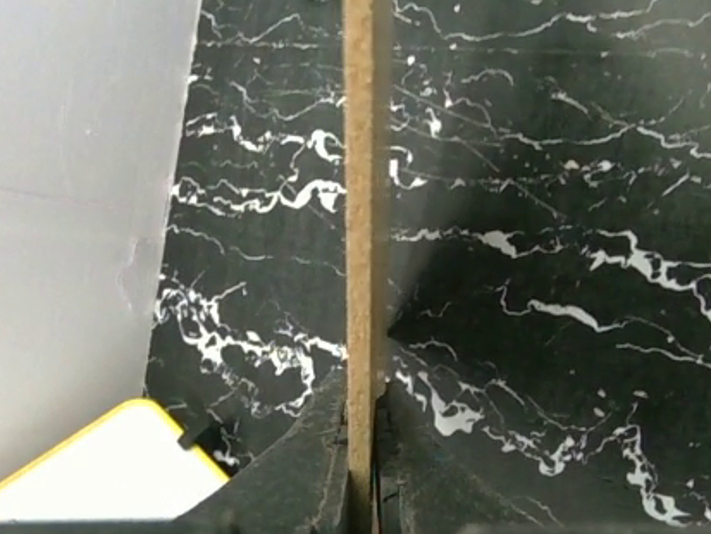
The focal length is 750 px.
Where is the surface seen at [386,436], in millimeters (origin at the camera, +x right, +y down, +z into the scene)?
(5, 25, 109)

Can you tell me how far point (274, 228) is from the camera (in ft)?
2.075

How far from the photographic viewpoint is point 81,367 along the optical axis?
0.687 metres

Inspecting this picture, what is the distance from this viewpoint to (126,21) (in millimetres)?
669

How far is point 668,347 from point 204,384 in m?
0.413

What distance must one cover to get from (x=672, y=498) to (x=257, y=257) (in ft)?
1.237

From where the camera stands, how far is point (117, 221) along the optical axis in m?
0.693

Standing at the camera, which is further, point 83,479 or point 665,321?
point 83,479

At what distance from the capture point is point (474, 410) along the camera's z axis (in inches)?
19.74

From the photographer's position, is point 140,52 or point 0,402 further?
point 140,52

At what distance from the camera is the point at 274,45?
644mm

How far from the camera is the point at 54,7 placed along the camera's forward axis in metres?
0.620

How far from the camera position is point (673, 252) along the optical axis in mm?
426

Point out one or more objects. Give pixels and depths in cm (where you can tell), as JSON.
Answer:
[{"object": "thin brown panel", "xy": [364, 142]}, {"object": "yellow-edged whiteboard", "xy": [112, 472], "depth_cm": 62.8}]

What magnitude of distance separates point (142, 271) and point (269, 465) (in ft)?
2.145

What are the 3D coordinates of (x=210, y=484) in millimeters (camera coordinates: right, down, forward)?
(-120, 183, 618)

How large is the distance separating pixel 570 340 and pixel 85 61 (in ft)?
1.522

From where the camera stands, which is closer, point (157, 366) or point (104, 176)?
point (104, 176)
